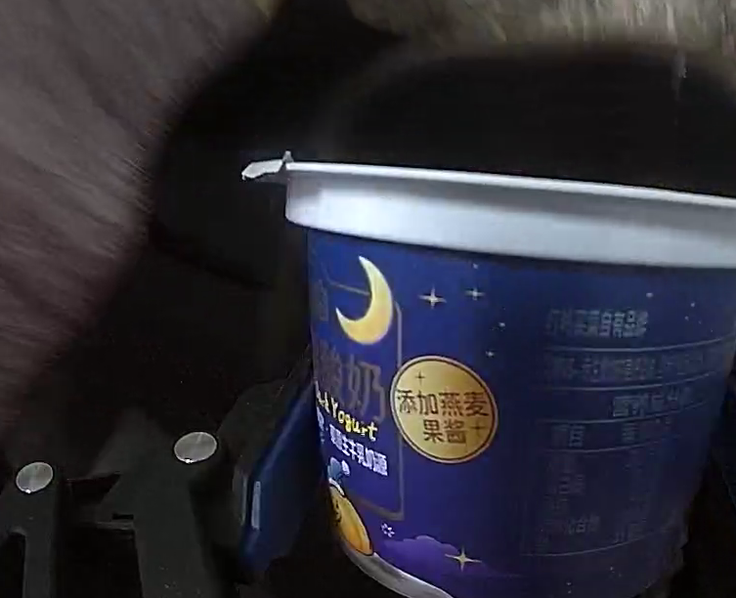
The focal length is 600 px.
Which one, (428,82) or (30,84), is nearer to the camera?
(30,84)

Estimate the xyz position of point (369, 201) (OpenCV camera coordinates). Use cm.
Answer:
(0.0, -1.2, 7.2)

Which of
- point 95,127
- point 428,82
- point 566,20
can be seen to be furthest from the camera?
point 566,20

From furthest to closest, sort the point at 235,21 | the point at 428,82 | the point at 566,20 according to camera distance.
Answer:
the point at 566,20, the point at 428,82, the point at 235,21

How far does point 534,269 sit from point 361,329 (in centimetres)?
2.5

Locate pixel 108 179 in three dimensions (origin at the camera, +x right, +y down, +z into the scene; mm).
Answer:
(-78, -31, 164)

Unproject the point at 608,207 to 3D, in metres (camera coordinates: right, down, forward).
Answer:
(0.026, -0.010, 0.062)

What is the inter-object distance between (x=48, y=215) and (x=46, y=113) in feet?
0.096

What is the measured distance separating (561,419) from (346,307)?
0.031 meters

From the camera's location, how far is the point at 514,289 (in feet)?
0.221

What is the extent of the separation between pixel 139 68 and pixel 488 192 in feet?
0.530

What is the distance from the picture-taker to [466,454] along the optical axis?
75 millimetres

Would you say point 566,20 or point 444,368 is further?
point 566,20

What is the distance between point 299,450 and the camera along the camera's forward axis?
9.9 cm

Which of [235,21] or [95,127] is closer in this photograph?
[95,127]

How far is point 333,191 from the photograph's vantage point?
7.6 centimetres

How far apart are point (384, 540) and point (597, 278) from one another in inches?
2.00

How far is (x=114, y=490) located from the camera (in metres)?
0.088

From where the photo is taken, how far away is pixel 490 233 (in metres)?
0.065

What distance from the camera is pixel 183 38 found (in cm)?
20.1

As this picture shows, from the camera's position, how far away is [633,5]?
1.503ft

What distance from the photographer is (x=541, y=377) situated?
7.0 cm

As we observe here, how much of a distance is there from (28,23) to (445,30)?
0.541m
